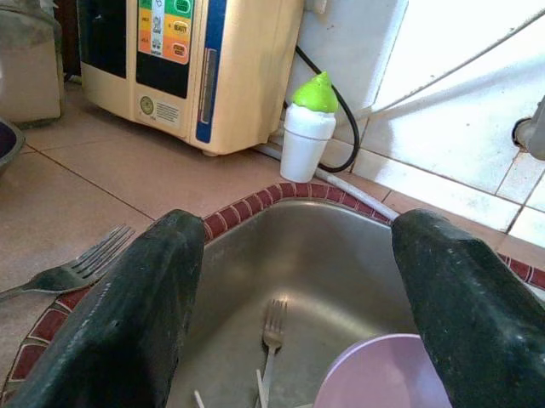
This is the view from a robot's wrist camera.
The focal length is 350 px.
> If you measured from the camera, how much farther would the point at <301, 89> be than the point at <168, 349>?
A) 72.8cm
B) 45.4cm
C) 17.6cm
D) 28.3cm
D)
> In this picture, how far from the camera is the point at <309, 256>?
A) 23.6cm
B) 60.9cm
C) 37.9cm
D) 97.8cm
C)
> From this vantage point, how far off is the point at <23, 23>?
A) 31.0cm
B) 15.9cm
A)
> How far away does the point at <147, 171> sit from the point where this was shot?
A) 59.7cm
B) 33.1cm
B)
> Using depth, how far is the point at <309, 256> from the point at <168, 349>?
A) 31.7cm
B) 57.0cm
A)
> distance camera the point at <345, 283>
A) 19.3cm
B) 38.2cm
B)
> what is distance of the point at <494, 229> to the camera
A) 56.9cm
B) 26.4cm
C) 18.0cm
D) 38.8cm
D)
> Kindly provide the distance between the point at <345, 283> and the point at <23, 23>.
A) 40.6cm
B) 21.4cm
A)
